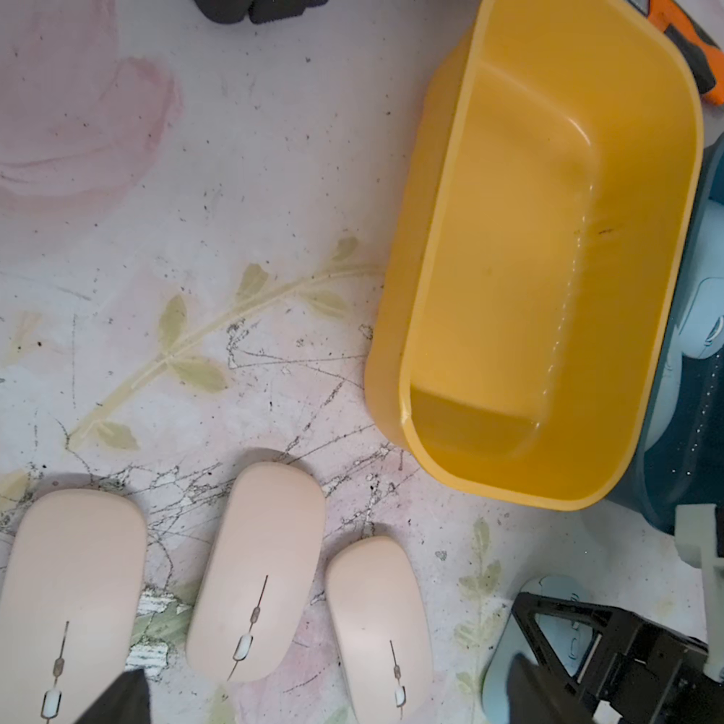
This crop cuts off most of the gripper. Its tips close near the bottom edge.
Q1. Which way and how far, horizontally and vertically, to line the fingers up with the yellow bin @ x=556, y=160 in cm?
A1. Approximately 14.5 cm right and 8.8 cm up.

